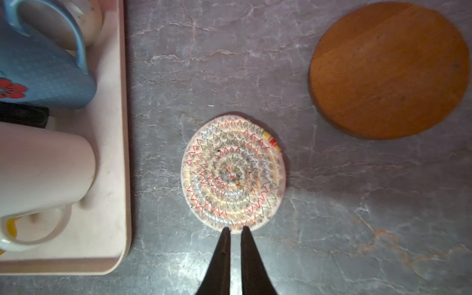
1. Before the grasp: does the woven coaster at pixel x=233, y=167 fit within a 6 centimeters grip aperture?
no
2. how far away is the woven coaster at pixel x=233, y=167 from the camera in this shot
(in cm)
Looks like 16.7 centimeters.
